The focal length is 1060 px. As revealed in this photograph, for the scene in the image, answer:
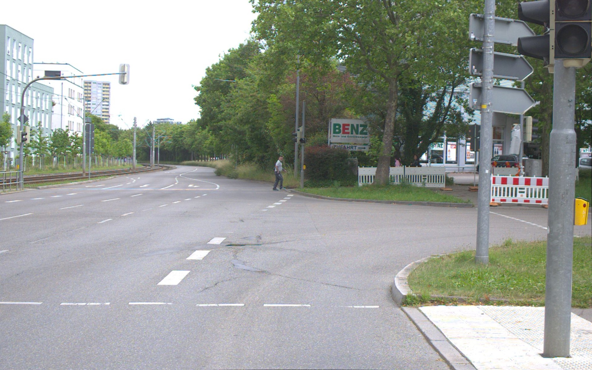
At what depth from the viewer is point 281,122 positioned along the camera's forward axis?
59955mm

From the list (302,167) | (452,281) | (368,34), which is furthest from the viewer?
(302,167)

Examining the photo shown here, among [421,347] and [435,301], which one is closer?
[421,347]

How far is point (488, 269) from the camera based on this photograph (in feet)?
44.4

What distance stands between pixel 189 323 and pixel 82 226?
13.5 m

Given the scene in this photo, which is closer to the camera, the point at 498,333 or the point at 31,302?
the point at 498,333

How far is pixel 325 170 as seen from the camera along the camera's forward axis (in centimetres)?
5344

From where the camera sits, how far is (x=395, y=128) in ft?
152

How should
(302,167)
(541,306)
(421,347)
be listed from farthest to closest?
(302,167)
(541,306)
(421,347)

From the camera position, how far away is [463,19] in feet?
132

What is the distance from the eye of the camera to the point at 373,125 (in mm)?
55152

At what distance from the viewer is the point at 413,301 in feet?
35.8

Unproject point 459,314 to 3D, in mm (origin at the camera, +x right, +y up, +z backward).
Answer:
(1659, -1330, -10606)

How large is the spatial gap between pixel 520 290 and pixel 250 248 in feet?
23.0

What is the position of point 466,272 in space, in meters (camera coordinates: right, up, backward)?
(2.11, -1.11, -12.94)

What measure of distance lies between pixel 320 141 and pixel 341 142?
1083 millimetres

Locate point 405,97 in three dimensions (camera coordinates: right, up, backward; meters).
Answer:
(4.93, 3.67, -46.71)

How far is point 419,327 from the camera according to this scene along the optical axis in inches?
387

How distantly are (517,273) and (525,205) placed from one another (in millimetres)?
24560

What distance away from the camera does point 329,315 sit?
10.6 metres

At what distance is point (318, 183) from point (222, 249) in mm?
35732

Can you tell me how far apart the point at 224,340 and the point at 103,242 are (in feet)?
33.2

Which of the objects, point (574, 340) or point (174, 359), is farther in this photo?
point (574, 340)
